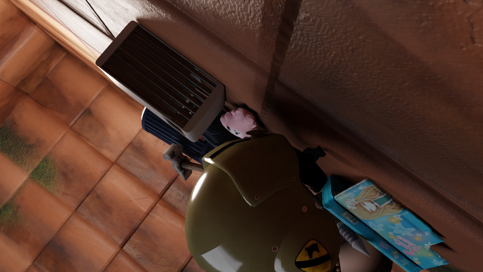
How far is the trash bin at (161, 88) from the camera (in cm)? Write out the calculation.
Endpoints: (112, 40), (215, 118)
Actual size ≈ 26.5 cm
Size in the image = √((215 − 112)² + (118 − 40)²) = 129 px
Focal length ≈ 350 px
Distance from the camera = focal length × actual size / size in the image = 350 × 26.5 / 129 = 71.9 cm
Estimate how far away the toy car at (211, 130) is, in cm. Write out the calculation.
Endpoints: (219, 116), (202, 139)
Actual size ≈ 7.2 cm
Size in the image = √((219 − 202)² + (139 − 116)²) = 29 px
Distance from the camera = focal length × actual size / size in the image = 350 × 7.2 / 29 = 86.9 cm
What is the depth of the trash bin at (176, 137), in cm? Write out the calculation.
Endpoints: (141, 116), (206, 154)
Actual size ≈ 22.0 cm
Size in the image = √((206 − 141)² + (154 − 116)²) = 75 px
Distance from the camera = focal length × actual size / size in the image = 350 × 22.0 / 75 = 102.7 cm
